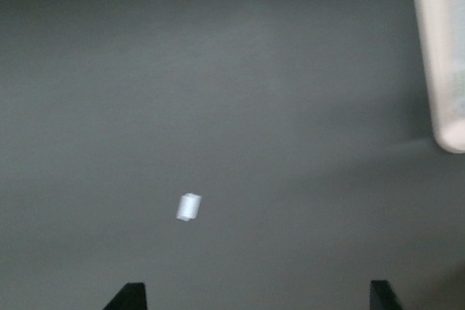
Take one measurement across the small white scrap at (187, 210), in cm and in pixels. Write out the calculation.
True size ≈ 4.4 cm
Edges: (185, 221), (192, 193)
Size in the image = √((192 − 185)² + (221 − 193)²) = 29 px
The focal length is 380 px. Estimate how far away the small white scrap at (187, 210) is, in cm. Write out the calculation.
Distance from the camera = focal length × true size ÷ size in the image = 380 × 4.4 ÷ 29 = 57.7 cm
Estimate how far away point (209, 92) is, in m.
0.505
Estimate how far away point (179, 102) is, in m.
0.510
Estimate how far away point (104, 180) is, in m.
0.545
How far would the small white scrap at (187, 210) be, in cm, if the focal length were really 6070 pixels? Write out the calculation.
Distance from the camera = focal length × true size ÷ size in the image = 6070 × 4.4 ÷ 29 = 921.0 cm
